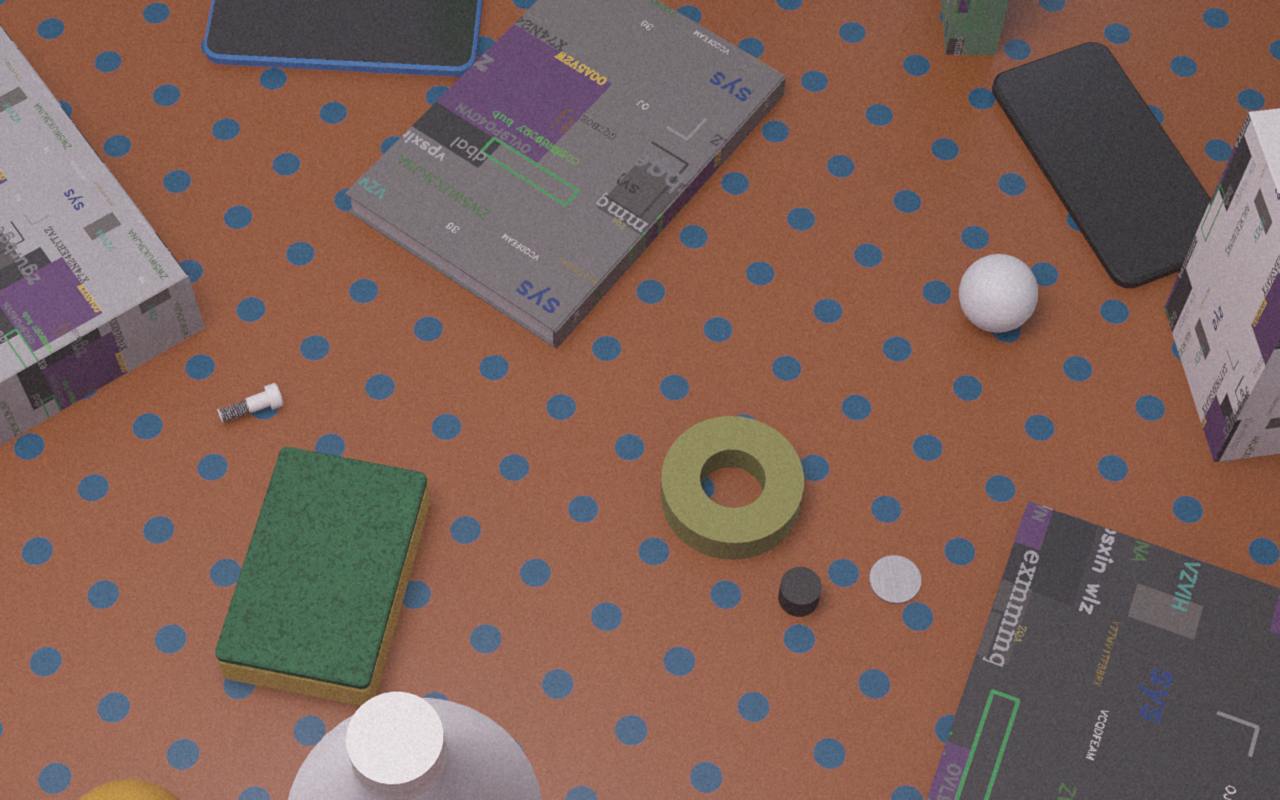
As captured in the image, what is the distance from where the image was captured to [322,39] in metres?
1.178

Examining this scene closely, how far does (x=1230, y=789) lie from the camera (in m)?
0.972

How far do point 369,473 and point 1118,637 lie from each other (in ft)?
1.193

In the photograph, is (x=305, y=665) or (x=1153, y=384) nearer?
(x=305, y=665)

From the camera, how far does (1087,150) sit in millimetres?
1150

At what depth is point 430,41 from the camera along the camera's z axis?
1.179 metres

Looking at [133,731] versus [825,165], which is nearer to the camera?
[133,731]

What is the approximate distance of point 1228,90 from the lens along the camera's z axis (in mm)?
1181

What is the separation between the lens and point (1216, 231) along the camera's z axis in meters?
1.023

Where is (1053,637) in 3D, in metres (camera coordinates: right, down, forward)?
(0.195, 0.112, 1.008)

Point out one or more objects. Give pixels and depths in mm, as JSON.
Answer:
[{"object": "book", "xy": [565, 154], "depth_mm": 1131}, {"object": "ball", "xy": [998, 293], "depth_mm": 1071}]

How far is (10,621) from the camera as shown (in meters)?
1.014

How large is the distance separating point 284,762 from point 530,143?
1.164 ft

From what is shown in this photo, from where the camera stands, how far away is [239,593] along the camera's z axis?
3.255ft

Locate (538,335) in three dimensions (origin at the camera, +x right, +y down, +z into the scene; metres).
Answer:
(-0.052, -0.033, 1.095)

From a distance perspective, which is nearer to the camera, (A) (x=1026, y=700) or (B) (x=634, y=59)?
(A) (x=1026, y=700)

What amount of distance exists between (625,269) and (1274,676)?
380 millimetres

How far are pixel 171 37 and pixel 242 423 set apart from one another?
9.90 inches
